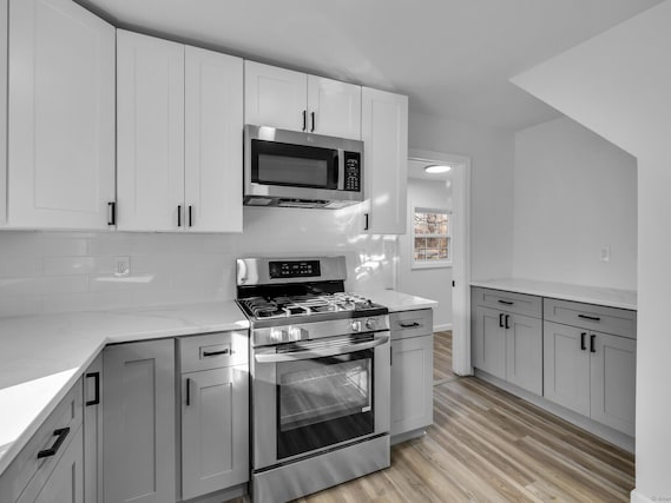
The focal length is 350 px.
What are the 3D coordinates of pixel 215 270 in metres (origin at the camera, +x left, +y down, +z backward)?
(0.77, 0.12, -2.27)

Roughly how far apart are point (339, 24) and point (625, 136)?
1.57 meters

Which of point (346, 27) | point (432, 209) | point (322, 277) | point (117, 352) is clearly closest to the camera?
point (117, 352)

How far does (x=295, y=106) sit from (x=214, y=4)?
67 cm

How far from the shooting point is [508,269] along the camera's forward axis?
360 cm

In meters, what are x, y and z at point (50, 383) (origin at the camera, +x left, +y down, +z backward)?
(0.81, 0.38, -1.01)

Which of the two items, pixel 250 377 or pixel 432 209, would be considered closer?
pixel 250 377

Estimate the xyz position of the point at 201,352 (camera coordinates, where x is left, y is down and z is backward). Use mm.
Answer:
(636, 480, -1679)

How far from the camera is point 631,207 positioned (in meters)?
2.70

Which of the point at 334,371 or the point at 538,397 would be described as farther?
the point at 538,397

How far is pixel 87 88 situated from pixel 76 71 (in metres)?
0.08

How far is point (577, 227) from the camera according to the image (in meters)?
3.08

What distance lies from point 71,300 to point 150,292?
384 millimetres

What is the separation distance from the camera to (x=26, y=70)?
4.71 feet

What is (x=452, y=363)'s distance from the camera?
373 cm

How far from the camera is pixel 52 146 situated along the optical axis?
60.7 inches

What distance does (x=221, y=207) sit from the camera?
2011 millimetres

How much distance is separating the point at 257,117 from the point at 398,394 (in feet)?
6.25

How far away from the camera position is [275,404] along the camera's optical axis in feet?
5.79

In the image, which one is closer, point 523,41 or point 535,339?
point 523,41

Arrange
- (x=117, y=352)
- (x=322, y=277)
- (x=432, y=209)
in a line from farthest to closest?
(x=432, y=209) → (x=322, y=277) → (x=117, y=352)

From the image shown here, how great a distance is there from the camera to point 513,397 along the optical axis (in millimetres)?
3038

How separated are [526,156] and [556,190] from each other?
1.58ft
